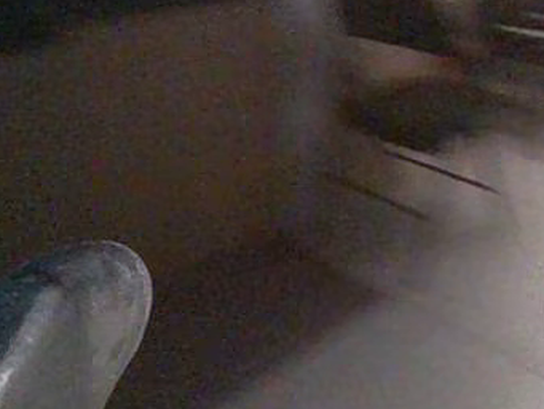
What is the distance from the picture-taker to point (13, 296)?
70 mm

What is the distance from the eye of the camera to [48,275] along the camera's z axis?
74 millimetres

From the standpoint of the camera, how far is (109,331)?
0.287 ft

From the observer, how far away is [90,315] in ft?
0.26

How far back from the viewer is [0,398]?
61 mm

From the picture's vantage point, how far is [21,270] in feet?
0.25
